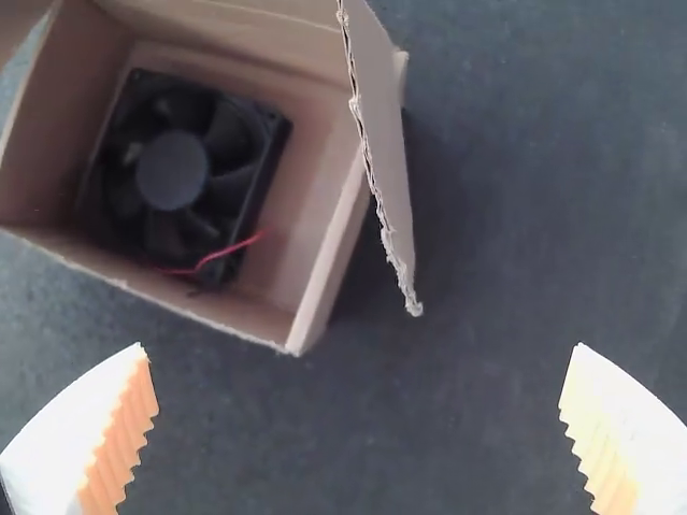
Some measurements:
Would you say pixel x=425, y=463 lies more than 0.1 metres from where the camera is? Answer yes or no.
Yes

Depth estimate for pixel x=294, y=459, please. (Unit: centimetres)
Approx. 31.2 centimetres

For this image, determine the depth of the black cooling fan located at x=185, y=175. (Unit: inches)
Approx. 11.6 inches

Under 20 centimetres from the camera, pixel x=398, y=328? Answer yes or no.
No

